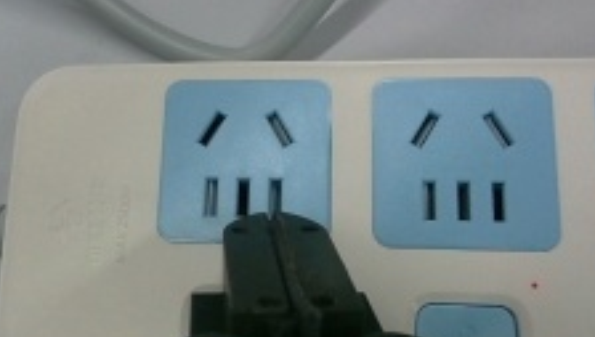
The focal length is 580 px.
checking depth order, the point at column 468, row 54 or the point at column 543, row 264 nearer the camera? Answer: Looks like the point at column 543, row 264.
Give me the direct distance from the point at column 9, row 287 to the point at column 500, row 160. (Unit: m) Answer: Somewhere around 0.100 m.
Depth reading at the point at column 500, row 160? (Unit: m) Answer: Approximately 0.116 m.
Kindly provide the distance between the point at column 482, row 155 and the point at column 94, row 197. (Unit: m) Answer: 0.077 m or so.
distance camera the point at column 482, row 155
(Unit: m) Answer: Approximately 0.117 m.
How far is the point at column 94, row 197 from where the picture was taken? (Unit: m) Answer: That's 0.114 m.
